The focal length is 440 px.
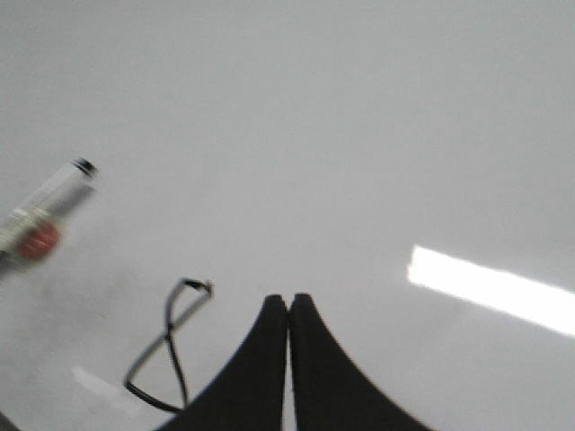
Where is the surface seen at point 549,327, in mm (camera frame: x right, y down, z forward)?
(124, 58, 214)

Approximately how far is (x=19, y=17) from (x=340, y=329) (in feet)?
1.85

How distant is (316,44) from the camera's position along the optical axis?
38.7 cm

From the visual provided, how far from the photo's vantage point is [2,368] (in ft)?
0.87

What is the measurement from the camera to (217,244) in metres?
0.29

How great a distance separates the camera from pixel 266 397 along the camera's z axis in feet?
0.23

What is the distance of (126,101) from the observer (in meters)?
0.40

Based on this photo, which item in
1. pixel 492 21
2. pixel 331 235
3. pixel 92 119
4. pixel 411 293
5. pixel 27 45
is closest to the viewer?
pixel 411 293

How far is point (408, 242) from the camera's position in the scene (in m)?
0.26

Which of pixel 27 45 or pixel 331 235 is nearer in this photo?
pixel 331 235

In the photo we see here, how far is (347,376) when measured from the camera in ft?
0.25

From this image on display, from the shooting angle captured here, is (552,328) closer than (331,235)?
Yes

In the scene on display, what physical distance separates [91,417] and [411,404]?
167mm

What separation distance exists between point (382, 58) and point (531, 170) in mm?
151

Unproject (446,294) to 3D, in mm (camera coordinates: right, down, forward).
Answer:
(83, 47, 234)

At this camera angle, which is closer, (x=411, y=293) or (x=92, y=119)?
(x=411, y=293)

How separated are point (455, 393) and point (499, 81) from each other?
219 mm

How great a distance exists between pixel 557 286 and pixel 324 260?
121 mm

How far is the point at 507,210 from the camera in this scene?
25.4cm

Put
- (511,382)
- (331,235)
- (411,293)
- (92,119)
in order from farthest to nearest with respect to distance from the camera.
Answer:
(92,119)
(331,235)
(411,293)
(511,382)

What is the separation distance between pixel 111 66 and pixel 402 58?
0.28 meters

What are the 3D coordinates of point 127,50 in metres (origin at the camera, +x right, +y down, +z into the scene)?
(-0.164, -0.156, 0.445)

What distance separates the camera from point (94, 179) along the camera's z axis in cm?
34.6
